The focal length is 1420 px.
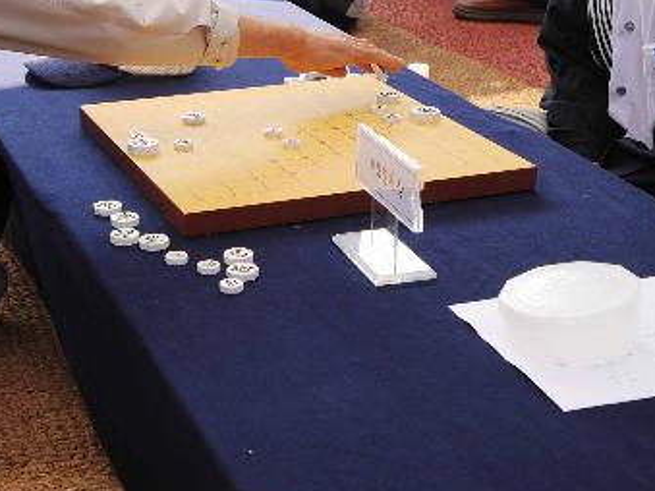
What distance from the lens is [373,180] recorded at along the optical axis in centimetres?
147

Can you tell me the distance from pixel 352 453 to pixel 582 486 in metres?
0.18

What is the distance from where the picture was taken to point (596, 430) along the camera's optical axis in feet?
3.86

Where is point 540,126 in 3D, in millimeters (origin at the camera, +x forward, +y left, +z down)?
(2351, -349, -196)

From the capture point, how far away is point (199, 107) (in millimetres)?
1907

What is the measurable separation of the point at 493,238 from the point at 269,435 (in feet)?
1.56

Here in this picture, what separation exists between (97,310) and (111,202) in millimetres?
199

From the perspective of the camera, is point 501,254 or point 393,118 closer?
point 501,254

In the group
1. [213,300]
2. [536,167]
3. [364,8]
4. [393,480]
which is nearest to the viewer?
[393,480]

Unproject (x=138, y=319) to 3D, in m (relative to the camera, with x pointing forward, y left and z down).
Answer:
(1.37, 0.18, 0.07)

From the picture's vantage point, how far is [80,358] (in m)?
1.70

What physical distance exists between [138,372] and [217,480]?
0.24 meters

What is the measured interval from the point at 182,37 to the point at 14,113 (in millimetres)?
361

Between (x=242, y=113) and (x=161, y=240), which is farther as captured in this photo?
(x=242, y=113)

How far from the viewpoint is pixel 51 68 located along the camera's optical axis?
2.17m

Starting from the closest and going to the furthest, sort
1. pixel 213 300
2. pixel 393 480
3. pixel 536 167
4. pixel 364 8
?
pixel 393 480 → pixel 213 300 → pixel 536 167 → pixel 364 8

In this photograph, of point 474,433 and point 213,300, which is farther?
point 213,300

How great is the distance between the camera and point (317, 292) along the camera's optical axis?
142cm

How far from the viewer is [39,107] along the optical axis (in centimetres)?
205

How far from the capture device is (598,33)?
7.41 feet

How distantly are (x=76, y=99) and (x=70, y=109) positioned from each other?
0.05 m

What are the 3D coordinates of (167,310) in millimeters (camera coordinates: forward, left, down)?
(1383, 156, 63)

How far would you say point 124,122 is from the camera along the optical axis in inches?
73.0
